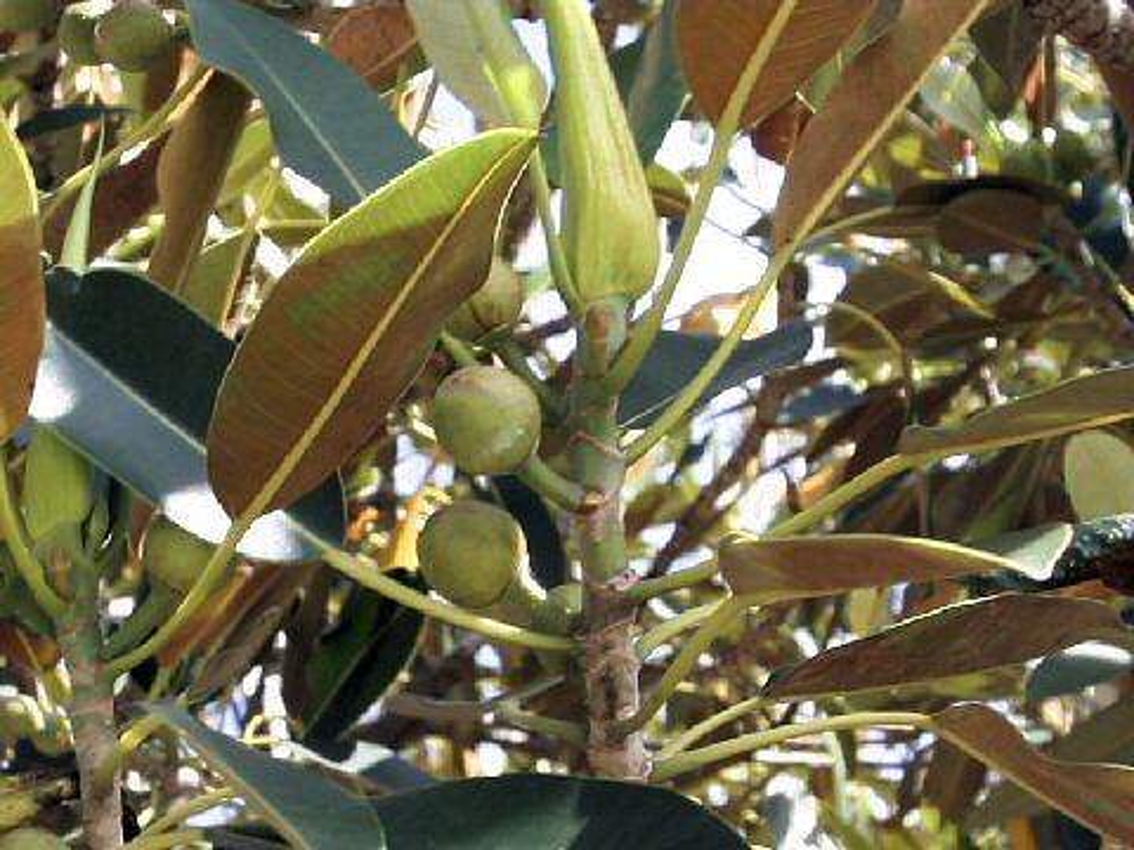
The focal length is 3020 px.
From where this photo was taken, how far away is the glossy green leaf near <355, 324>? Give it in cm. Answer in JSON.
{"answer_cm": 58.2}

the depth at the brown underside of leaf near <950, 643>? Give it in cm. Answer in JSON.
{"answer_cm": 62.8}

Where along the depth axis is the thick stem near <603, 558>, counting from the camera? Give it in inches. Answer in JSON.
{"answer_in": 24.7}

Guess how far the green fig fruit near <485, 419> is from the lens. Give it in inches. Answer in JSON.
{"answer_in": 23.6}

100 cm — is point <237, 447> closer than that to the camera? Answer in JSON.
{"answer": true}

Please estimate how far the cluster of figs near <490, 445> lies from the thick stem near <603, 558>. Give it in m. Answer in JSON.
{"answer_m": 0.042}

